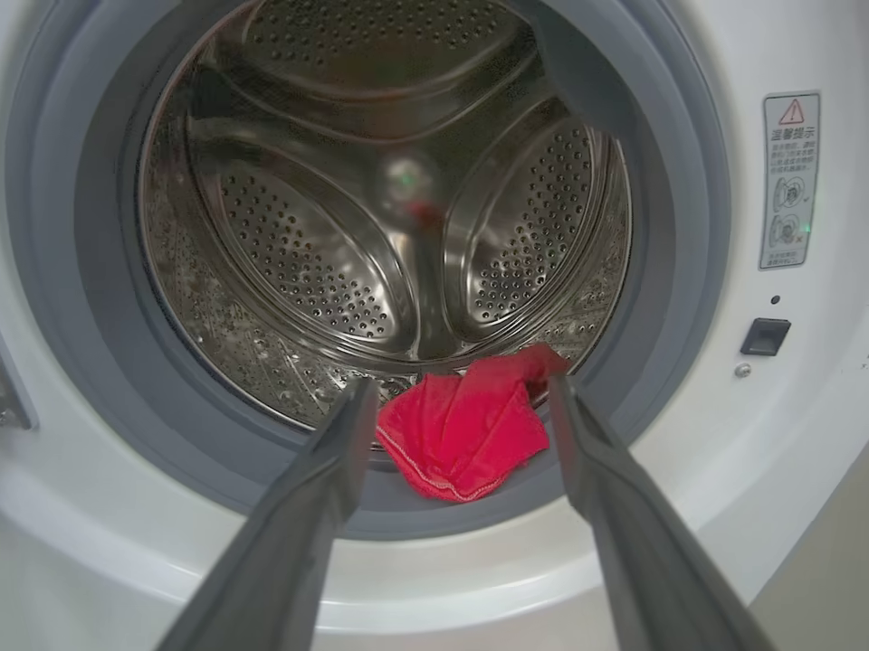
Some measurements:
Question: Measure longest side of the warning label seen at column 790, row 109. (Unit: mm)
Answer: Estimated 81 mm.

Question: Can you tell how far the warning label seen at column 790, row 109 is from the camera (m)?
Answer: Approximately 0.18 m.

